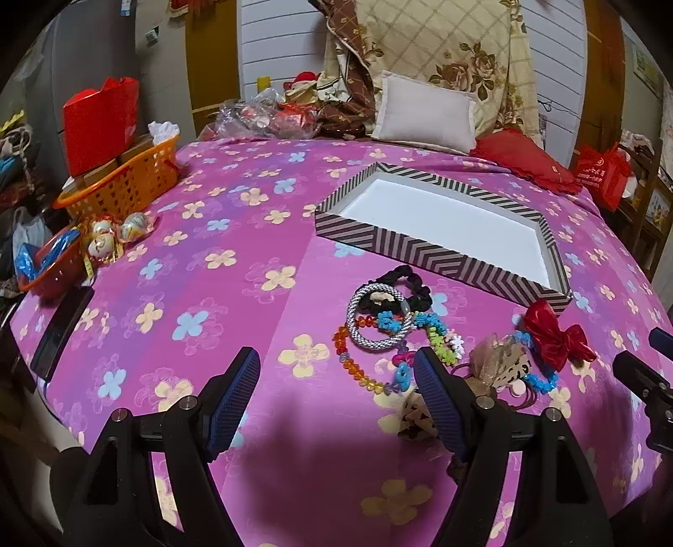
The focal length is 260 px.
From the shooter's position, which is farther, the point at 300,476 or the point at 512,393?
the point at 512,393

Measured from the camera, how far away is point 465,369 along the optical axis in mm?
191

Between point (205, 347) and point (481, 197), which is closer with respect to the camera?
point (205, 347)

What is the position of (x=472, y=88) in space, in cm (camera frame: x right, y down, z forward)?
(58.1, -82.9, 75.6)

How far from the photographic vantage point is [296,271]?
0.28 m

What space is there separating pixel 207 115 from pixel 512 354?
1.56m

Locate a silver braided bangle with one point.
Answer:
(357,332)

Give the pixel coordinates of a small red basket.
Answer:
(50, 265)

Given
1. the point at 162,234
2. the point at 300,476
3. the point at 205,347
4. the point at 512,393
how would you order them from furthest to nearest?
the point at 162,234, the point at 205,347, the point at 512,393, the point at 300,476

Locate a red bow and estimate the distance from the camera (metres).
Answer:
(555, 337), 0.182 metres

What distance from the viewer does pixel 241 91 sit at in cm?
97.0

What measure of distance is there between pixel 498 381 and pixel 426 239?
0.21 metres

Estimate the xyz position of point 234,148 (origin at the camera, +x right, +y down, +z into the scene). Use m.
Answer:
(-0.318, -0.415, 0.678)

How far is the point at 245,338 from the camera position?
21.6 centimetres

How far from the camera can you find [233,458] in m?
0.14

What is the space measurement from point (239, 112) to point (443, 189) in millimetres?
842

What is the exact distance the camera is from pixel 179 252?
307mm

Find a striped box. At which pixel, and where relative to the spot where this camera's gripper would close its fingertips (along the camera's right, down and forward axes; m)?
(425,248), offset (0.093, -0.071, 0.129)

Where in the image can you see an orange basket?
(121, 184)

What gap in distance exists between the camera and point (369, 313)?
236 millimetres

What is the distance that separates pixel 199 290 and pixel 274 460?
0.638ft

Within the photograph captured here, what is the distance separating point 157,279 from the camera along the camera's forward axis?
0.27 m

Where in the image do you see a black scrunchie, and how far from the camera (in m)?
(414,286), 0.243 m
